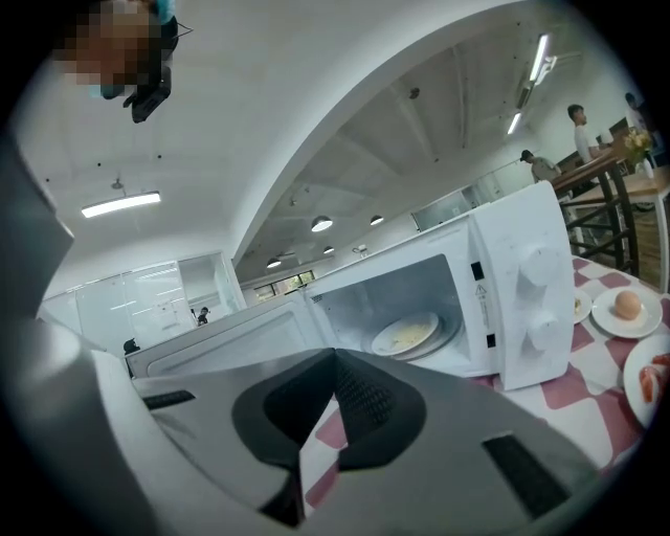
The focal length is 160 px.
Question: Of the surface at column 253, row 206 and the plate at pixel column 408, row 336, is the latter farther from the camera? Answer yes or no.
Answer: no

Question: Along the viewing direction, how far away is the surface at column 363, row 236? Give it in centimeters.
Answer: 451.4 cm

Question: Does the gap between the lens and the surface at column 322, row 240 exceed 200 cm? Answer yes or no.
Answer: yes

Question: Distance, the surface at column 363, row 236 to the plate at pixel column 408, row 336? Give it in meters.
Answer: 4.416 m

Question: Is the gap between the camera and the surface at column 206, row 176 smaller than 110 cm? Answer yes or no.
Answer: no

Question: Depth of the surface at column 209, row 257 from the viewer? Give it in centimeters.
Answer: 269.4 cm

